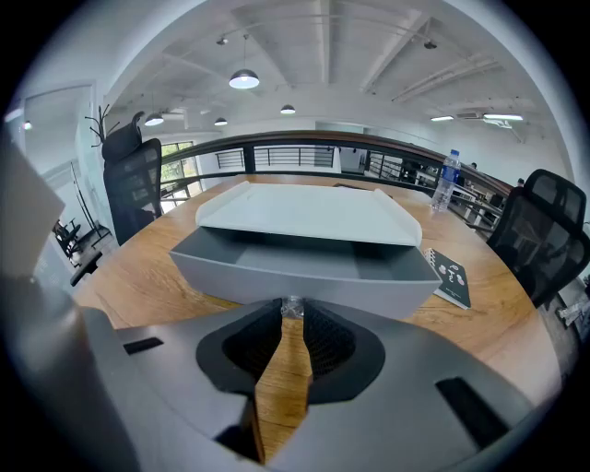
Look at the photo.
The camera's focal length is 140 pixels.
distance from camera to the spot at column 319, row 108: 4.08 m
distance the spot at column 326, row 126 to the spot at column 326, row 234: 6.12 m
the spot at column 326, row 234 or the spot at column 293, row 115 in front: the spot at column 326, row 234
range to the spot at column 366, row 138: 0.59 m
